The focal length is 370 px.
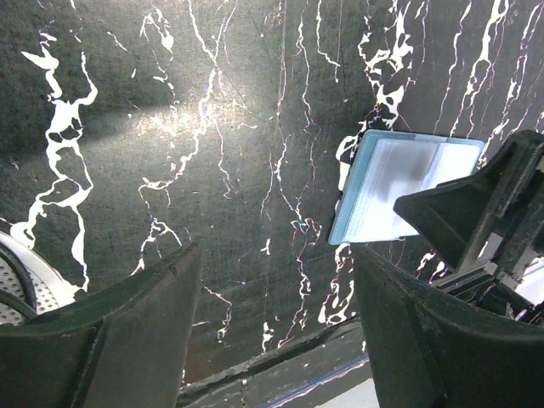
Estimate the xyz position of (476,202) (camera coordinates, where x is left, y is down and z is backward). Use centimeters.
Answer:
(-13.8, -0.1, -24.2)

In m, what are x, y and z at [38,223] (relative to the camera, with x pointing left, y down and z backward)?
(0.127, 0.011, -0.202)

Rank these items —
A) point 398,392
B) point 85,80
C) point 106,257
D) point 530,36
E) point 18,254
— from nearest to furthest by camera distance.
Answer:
point 398,392, point 85,80, point 18,254, point 106,257, point 530,36

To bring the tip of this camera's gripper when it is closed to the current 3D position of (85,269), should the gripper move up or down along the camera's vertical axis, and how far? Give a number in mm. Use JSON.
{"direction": "down", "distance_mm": 21}

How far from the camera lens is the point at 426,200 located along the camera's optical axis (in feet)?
0.902

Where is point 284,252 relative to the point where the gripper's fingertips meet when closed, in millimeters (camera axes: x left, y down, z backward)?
(-9, 21, -155)

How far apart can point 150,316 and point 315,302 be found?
283 mm

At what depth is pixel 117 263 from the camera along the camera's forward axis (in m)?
0.236

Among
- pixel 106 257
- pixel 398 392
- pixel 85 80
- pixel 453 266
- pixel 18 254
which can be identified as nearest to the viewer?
pixel 398 392

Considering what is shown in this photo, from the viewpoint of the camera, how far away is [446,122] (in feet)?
1.062

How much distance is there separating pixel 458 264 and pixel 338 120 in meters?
0.130

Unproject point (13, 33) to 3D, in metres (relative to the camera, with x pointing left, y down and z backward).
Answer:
(0.111, -0.073, -0.159)

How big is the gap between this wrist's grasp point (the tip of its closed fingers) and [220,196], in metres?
0.108

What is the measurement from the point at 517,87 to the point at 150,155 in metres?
0.348

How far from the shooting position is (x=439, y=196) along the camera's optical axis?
0.867 ft

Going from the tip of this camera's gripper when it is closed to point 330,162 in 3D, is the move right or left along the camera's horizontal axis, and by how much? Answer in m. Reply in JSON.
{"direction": "right", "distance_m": 0.043}

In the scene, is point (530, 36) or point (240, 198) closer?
point (240, 198)

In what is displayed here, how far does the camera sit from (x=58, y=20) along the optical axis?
0.164 meters

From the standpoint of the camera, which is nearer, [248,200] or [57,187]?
[57,187]

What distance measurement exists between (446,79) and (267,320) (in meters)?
0.260

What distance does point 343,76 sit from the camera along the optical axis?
249mm

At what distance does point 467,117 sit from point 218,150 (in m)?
0.243

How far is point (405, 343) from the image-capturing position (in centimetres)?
8.7

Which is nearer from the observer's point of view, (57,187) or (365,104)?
(57,187)

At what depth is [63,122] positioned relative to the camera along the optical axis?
184 millimetres

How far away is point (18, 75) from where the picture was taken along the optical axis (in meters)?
0.167

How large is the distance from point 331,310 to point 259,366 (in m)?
0.092
